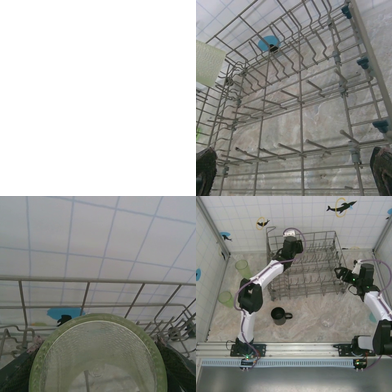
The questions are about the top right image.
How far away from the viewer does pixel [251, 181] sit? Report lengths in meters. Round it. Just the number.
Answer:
0.35
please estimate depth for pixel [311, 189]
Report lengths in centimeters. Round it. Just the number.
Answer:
27
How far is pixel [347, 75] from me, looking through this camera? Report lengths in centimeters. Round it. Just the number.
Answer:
33
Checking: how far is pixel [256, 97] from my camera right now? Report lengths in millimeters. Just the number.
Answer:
484
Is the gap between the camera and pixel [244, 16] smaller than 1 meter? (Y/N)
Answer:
Y
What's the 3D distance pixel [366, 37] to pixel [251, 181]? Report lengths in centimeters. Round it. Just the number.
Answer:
36
